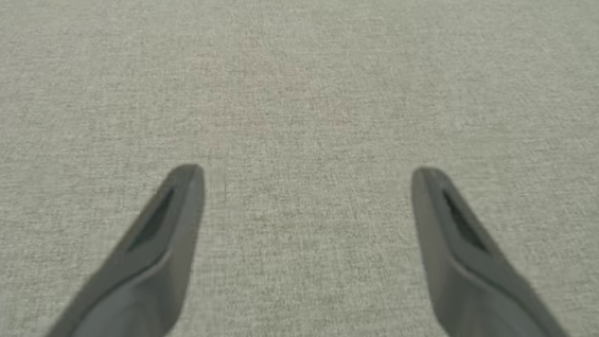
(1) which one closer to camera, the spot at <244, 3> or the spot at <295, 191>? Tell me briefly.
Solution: The closer one is the spot at <295, 191>.
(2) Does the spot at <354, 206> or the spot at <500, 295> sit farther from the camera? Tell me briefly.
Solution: The spot at <354, 206> is the farther one.
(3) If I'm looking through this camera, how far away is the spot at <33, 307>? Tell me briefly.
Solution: 17.8 centimeters.
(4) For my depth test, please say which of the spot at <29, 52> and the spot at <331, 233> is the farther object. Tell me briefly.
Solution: The more distant is the spot at <29, 52>.
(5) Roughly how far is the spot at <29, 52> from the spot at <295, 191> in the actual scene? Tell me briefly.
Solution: Roughly 19.0 centimeters in a straight line.
